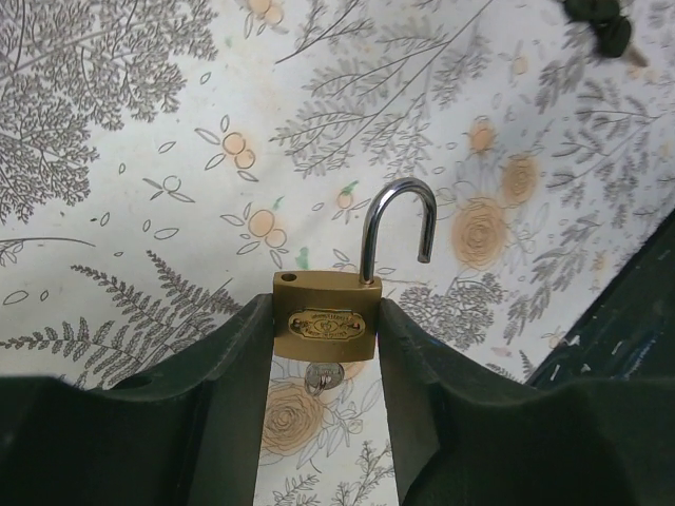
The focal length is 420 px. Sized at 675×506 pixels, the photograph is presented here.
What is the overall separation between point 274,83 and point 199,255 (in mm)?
82

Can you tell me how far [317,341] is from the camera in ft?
0.473

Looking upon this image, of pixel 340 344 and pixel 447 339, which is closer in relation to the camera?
pixel 447 339

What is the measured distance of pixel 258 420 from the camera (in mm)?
117

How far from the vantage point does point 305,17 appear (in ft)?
0.599

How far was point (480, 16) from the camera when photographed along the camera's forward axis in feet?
0.715

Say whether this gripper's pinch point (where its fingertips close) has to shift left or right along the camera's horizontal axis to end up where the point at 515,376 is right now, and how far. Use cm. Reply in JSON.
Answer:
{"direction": "right", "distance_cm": 3.7}

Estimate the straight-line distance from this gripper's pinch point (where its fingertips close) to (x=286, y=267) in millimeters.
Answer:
53

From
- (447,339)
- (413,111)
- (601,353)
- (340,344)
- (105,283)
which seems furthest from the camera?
(601,353)

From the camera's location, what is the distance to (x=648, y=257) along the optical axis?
308mm

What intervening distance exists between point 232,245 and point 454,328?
107 mm

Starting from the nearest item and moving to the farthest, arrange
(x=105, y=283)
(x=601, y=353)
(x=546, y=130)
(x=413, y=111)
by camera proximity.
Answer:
(x=105, y=283) < (x=413, y=111) < (x=546, y=130) < (x=601, y=353)

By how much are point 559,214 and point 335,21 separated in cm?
18.1

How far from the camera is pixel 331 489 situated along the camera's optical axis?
0.225 meters

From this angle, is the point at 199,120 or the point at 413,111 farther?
the point at 413,111

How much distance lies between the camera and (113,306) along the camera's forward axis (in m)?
0.170

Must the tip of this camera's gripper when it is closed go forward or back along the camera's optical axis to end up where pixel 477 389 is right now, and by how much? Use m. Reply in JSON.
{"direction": "back", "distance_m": 0.067}

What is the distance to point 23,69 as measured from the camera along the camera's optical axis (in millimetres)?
147

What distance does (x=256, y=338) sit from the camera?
11.6 centimetres

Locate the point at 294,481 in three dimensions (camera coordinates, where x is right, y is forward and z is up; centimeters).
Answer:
(-1.8, 21.6, -11.8)

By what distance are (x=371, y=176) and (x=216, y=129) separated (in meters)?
0.077

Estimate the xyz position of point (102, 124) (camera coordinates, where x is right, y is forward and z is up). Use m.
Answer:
(-0.088, 0.159, 0.051)

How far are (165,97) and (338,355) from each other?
123 millimetres

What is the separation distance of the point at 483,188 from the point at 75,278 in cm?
20.8

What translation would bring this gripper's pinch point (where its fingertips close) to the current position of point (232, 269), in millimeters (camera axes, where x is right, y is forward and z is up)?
(-42, 37, 12)

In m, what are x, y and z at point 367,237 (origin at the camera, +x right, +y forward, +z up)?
(0.012, 0.135, 0.006)
